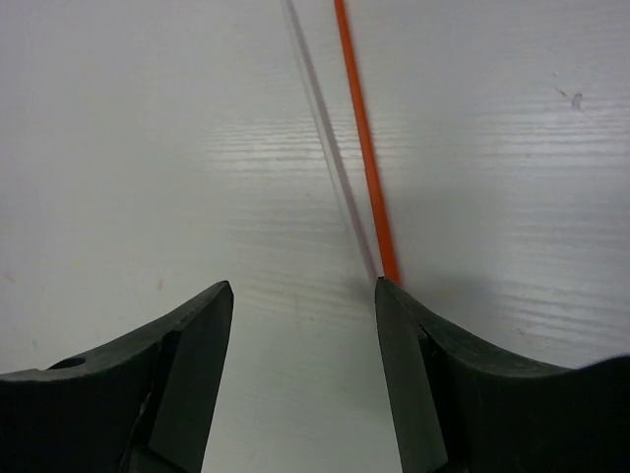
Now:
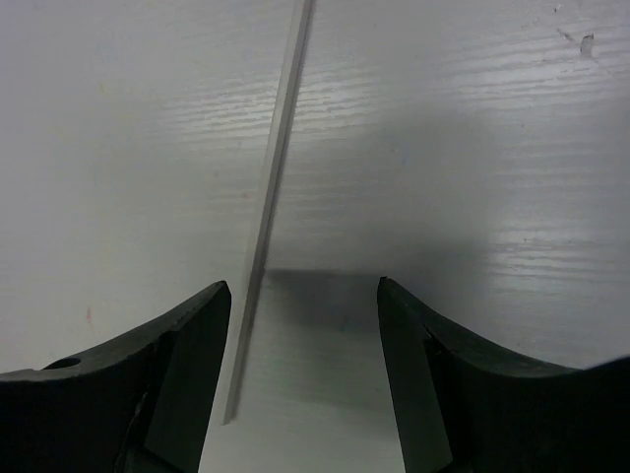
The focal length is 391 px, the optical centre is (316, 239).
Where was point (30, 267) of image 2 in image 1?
[117, 243]
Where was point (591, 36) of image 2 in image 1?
[580, 95]
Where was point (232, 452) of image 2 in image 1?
[265, 418]
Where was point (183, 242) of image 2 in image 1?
[250, 230]
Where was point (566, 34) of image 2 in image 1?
[562, 92]
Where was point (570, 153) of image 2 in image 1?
[564, 178]
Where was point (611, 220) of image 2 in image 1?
[595, 232]
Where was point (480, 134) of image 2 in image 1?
[495, 160]
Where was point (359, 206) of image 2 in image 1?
[397, 209]
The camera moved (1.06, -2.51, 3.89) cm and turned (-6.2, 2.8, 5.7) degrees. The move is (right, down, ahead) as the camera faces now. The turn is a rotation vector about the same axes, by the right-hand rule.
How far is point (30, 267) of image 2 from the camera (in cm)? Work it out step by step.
Same point in image 1: (117, 243)
Lens distortion: small
Corrected for the turn = (117, 243) rotated by (6.2, -2.8, -5.7) degrees = (91, 222)
Shift in x = 91 - 30 = 61 px
Pixels from centre = 91 - 316 = -225 px
Depth = (focal length * move right - pixels from centre * move ahead) / shift = (391 * 1.06 - (-225) * 3.89) / 61 = (414.46 - (-875.25)) / 61 = 1289.71 / 61 = 21.1 cm
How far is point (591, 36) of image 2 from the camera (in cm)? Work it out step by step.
Same point in image 1: (580, 95)
Lens distortion: small
Corrected for the turn = (580, 95) rotated by (6.2, -2.8, -5.7) degrees = (548, 25)
Shift in x = 548 - 591 = -43 px
Pixels from centre = 548 - 316 = 232 px
Depth = (focal length * move right - pixels from centre * move ahead) / shift = (391 * 1.06 - 232 * 3.89) / (-43) = (414.46 - 902.48) / (-43) = -488.02 / (-43) = 11.3 cm
